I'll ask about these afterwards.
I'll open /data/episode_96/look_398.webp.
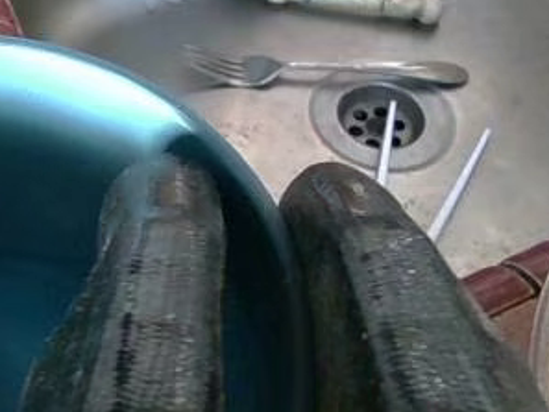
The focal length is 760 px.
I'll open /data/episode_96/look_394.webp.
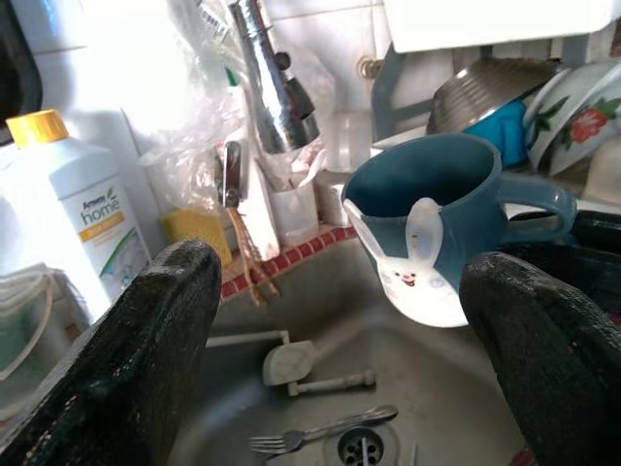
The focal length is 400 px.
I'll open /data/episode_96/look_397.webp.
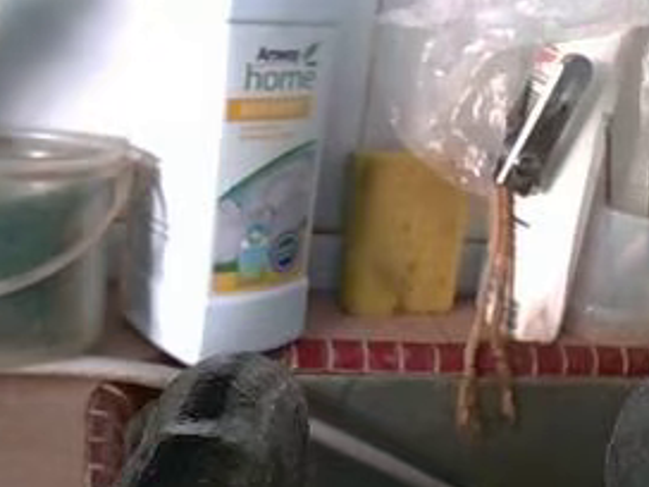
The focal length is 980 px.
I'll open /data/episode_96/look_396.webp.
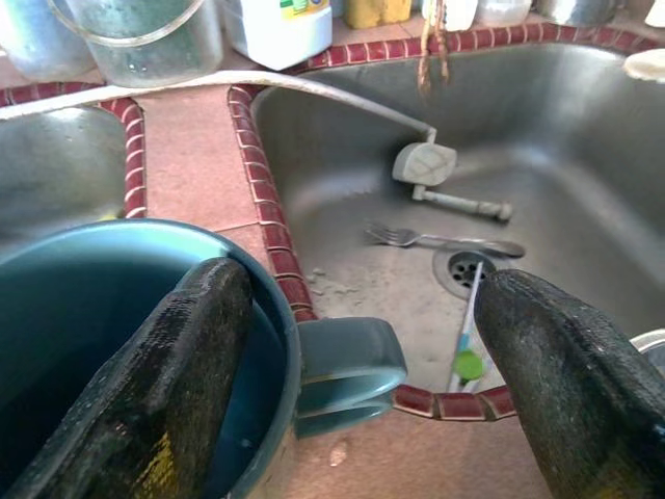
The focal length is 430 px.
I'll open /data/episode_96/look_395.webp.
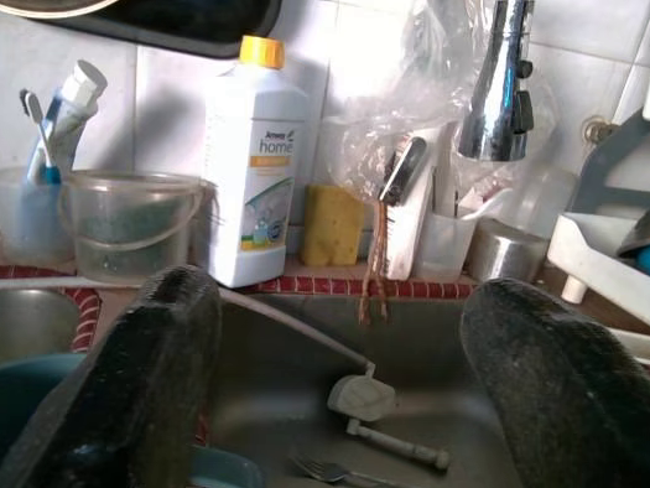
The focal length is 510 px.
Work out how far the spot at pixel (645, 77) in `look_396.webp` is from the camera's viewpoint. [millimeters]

Approximately 362 millimeters.

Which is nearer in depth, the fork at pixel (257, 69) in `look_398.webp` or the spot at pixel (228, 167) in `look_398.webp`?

The spot at pixel (228, 167) in `look_398.webp`.

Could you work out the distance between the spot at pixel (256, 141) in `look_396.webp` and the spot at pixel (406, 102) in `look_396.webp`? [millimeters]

Approximately 207 millimeters.

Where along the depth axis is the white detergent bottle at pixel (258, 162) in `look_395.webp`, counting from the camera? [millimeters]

Approximately 449 millimeters.

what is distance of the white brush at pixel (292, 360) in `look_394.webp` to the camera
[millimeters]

Approximately 512 millimeters.

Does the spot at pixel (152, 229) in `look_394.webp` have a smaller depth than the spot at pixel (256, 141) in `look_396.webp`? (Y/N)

N.

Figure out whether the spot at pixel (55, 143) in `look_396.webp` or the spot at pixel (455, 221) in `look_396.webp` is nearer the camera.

The spot at pixel (55, 143) in `look_396.webp`.

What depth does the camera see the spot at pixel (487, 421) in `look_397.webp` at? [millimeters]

Approximately 529 millimeters.

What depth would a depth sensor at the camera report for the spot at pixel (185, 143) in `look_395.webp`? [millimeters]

Approximately 524 millimeters.

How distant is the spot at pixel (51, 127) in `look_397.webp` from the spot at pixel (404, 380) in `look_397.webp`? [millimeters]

Approximately 227 millimeters.

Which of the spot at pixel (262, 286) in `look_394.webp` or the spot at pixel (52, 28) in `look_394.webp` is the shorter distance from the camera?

The spot at pixel (52, 28) in `look_394.webp`.

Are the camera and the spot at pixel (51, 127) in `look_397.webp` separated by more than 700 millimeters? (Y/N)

N.

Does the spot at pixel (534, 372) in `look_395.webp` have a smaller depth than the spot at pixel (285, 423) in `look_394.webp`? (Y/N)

Y.

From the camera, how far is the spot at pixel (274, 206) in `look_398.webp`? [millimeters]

Approximately 84 millimeters.

